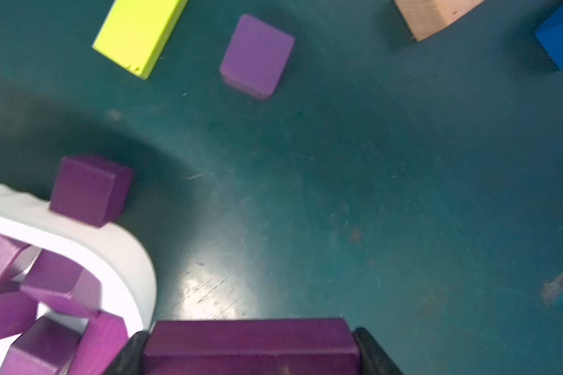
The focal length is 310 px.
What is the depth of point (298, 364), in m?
0.07
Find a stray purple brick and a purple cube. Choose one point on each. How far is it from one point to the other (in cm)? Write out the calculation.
Stray purple brick: at (36, 364), depth ~ 16.7 cm
Purple cube: at (259, 51), depth ~ 15.7 cm
Gap across the image ~ 19.6 cm
Depth gap = 16.7 - 15.7 = 1.0 cm
Total distance = sqrt(gap across the image**2 + depth gap**2) = sqrt(19.6**2 + 1.0**2) = 19.6 cm
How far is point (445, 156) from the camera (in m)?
0.19
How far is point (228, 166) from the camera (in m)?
0.19
